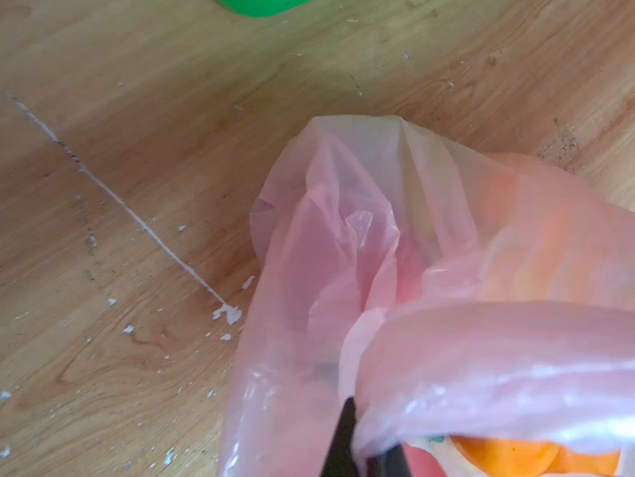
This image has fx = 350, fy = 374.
Estimate the distance that separates the surface at (51, 142) and the surface at (122, 259). (in centimeters) around 7.6 cm
is the camera less than 50 cm away from the surface at (275, 33) yes
Could you check if the surface at (122, 259) is closer to the camera than 38 cm? yes
Tell me how far it is between the surface at (101, 69) and the surface at (275, 33). (in centimeters) around 11.2 cm
